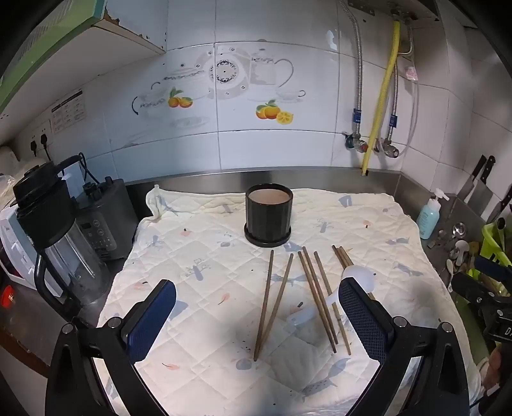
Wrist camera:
Which has the larger distance to the camera, the quilted cloth or the black ribbed holder?
=> The black ribbed holder
Determine the physical width of the black ribbed holder. I need it in centimeters.
=> Approx. 9.6 centimeters
From the image, estimate how long the black ribbed holder really is. I need it in centimeters.
=> Approx. 15.2 centimeters
Any idea how far the quilted cloth seen at (200, 369) is from the black ribbed holder seen at (267, 227)? I need it in centimeters.
=> Approx. 30.4 centimeters
